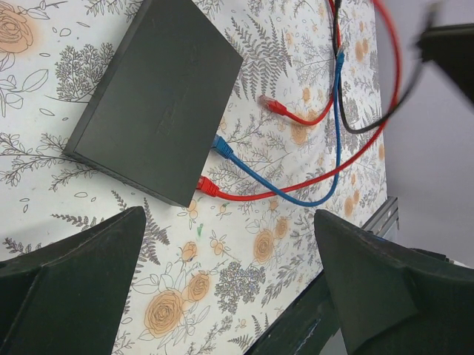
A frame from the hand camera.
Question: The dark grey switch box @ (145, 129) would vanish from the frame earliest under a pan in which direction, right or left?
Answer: right

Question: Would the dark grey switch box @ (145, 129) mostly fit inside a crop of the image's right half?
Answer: no

